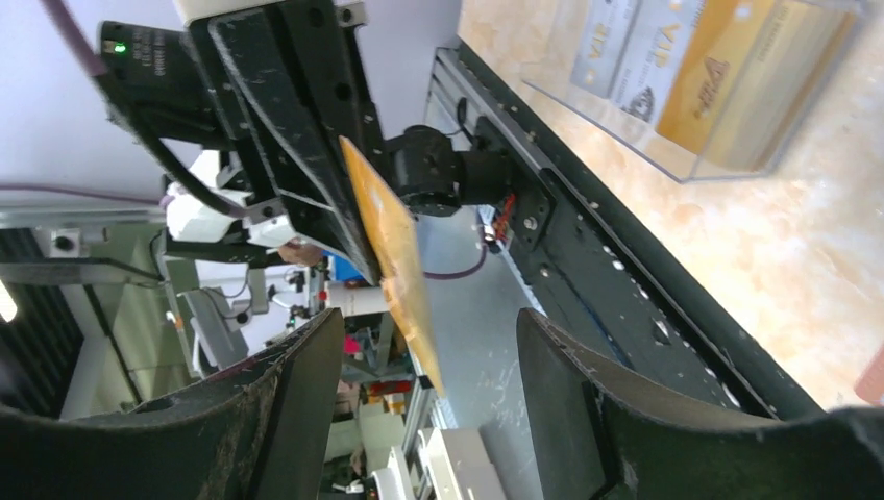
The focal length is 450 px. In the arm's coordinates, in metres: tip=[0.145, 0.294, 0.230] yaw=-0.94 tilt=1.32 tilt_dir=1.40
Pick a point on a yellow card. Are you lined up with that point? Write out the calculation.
Yellow card: at (388, 221)
Where the gripper would land, going straight down: (839, 281)
Offset right in the image: about -0.010 m
Offset up in the image: about 0.031 m
Image right, in the arm's axes = (cos(yaw), sin(yaw)) = (cos(-0.94), sin(-0.94)) = (0.590, -0.808)
Image up, in the arm's axes = (-sin(yaw), cos(yaw)) = (0.808, 0.590)
Move = offset right * image right + offset up * image up = -0.010 * (0.590, -0.808) + 0.031 * (0.808, 0.590) = (0.019, 0.026) m
Goal = tip + move = (0.145, 0.294) + (0.019, 0.026) = (0.164, 0.320) m
Length of the move = sqrt(0.019^2 + 0.026^2) = 0.032 m
Lined up (within 0.02 m)? 0.032 >= 0.02, so no
